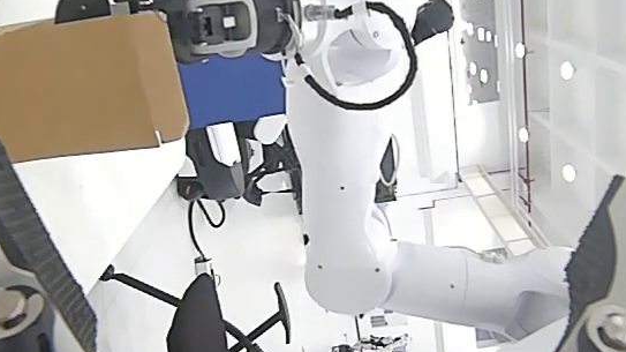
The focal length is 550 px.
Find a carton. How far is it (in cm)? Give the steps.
Position in the image: (40, 96)
Endpoints: (30, 23), (45, 159)
Size in the image = √((45 - 30)² + (159 - 23)²) = 137 px
Real size ≈ 8.5 cm
Distance from the camera = focal length · real size / size in the image = 550 · 8.5 / 137 = 34.1 cm
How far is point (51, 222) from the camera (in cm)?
48.7
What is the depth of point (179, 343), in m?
1.55
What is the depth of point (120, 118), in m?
0.35
